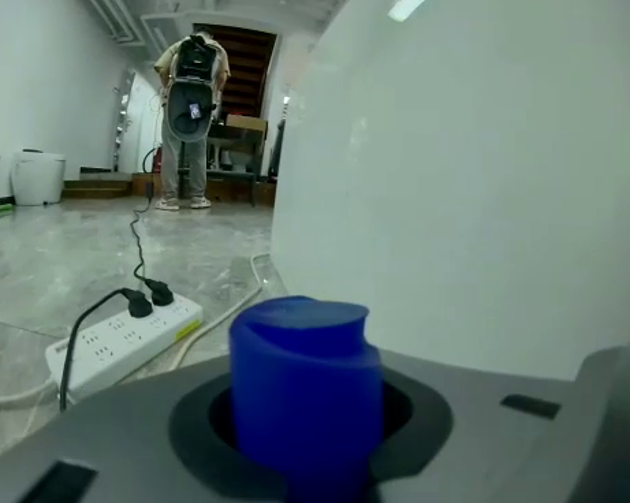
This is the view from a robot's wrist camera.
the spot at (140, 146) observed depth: 333.4 cm
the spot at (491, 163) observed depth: 8.6 cm
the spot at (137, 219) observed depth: 90.8 cm
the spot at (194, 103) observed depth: 106.0 cm
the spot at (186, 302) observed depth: 29.8 cm
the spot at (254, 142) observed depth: 207.0 cm
